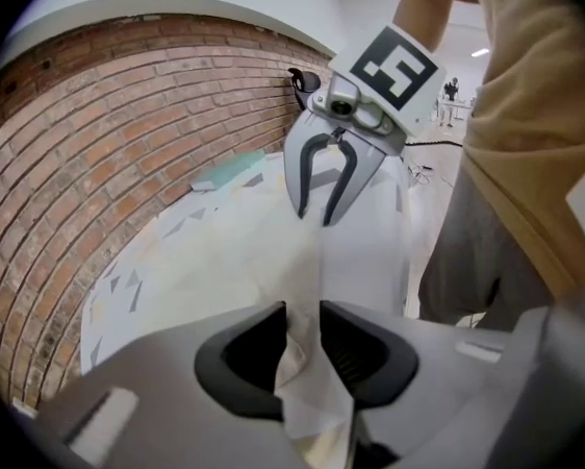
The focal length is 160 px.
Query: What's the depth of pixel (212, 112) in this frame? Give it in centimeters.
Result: 47.5 centimeters
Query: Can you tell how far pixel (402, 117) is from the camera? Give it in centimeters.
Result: 8.4 centimeters
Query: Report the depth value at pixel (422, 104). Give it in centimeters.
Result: 7.1 centimeters
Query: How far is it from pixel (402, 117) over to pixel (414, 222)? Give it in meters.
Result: 1.379 meters
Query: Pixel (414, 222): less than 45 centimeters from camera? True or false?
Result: false
